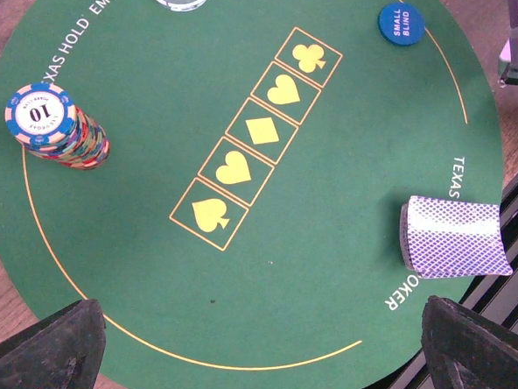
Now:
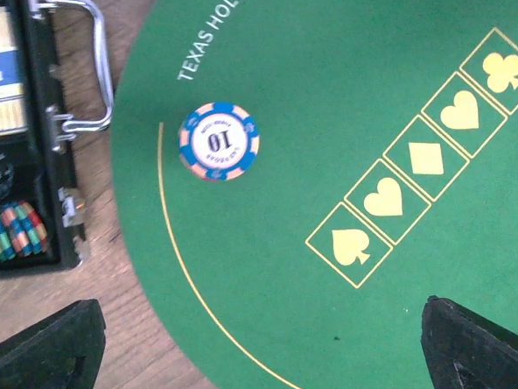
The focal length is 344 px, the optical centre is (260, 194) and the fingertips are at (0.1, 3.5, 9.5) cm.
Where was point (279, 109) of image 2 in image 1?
[131, 109]
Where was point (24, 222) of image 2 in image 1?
out of view
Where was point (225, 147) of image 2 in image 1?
[45, 117]
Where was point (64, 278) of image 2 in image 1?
out of view
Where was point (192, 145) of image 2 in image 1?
[16, 119]
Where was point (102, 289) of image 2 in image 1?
out of view
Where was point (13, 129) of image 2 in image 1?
out of view
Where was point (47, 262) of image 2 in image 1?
out of view
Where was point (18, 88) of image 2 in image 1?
out of view
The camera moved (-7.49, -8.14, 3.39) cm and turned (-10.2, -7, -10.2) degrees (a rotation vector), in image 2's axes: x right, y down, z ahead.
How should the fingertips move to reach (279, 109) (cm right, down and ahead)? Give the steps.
Same point in image 1: (131, 109)
Lens distortion: small
Corrected for the turn = (131, 109) rotated by (10.2, 7, 10.2) degrees = (193, 26)
Parallax in x = 193 − 279 = -86 px
Pixels from centre = 193 − 260 = -67 px
Depth = (focal length × move right − pixels from centre × move ahead) ÷ parallax = (344 × (-7.49) − (-67) × 3.39) ÷ (-86) = (-2576.56 − (-227.13)) ÷ (-86) = -2349.43 ÷ (-86) = 27.3 cm
Right of the camera = (x − centre x) × depth ÷ focal length = (279 − 260) × 27.3 ÷ 344 = 1.5 cm
Down from the camera = (y − centre y) × depth ÷ focal length = (109 − 194) × 27.3 ÷ 344 = -6.7 cm
From the fingertips = (right, down, depth) − fingertips = (1.5, -6.7, 27.3) − (0.1, 3.5, 9.5) = (1.4, -10.2, 17.8) cm
Between the fingers? no
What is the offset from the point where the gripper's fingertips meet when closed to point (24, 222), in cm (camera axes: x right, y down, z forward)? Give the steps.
Same point in image 1: out of view, so can't triangulate
Depth ≈ 23.3 cm
Right of the camera ≈ -16.2 cm
Down from the camera ≈ 2.0 cm
From the fingertips = (right, down, depth) − fingertips = (-16.2, 2.0, 23.3) − (0.1, 3.5, 9.5) = (-16.3, -1.5, 13.8) cm
Between the fingers? no
